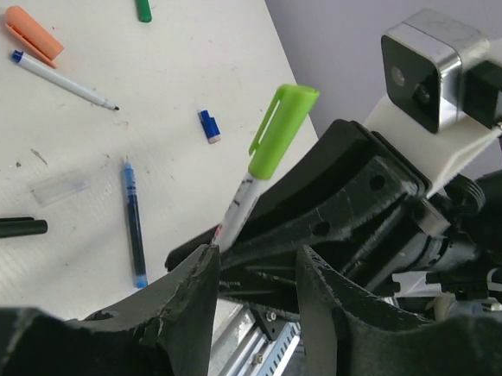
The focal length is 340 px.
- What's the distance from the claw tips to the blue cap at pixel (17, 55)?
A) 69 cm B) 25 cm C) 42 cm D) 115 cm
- B) 25 cm
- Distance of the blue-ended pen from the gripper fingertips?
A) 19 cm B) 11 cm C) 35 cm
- A) 19 cm
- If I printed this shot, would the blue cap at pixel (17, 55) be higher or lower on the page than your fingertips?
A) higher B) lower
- A) higher
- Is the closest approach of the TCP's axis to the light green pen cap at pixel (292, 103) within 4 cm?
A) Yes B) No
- B) No
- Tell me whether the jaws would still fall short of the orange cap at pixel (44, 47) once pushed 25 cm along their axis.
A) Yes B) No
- B) No
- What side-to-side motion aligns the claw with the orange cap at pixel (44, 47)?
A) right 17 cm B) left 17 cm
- B) left 17 cm
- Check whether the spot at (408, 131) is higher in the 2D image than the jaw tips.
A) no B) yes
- B) yes
